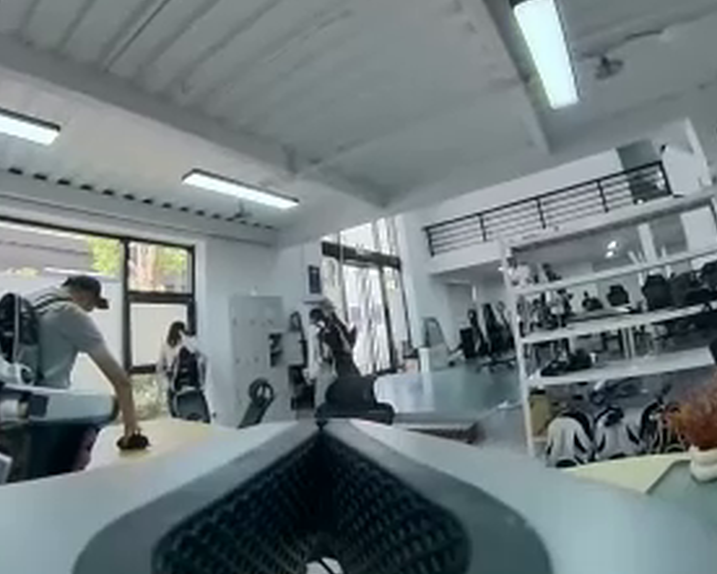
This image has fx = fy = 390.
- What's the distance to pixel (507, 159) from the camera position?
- approx. 3.90 m
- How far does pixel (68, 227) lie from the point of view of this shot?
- approx. 3.53 m
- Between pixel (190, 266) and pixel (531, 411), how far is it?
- approx. 4.20 m
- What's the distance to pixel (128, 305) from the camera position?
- approx. 4.05 m
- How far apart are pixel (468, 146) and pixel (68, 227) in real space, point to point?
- approx. 4.31 m
